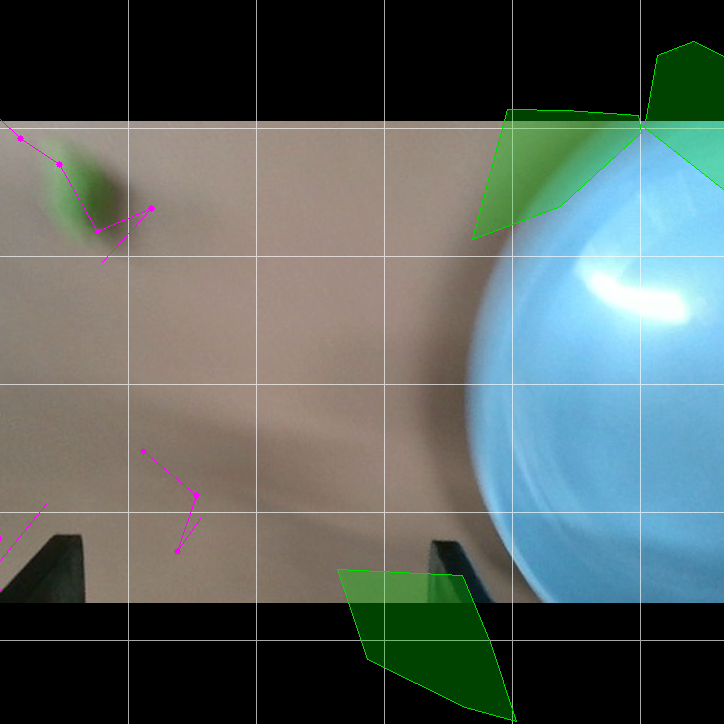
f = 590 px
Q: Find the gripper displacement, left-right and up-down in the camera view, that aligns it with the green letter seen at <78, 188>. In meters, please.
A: 0.063 metres to the left, then 0.112 metres up
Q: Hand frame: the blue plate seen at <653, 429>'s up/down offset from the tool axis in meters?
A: 0.032 metres up
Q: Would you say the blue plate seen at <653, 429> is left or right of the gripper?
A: Right
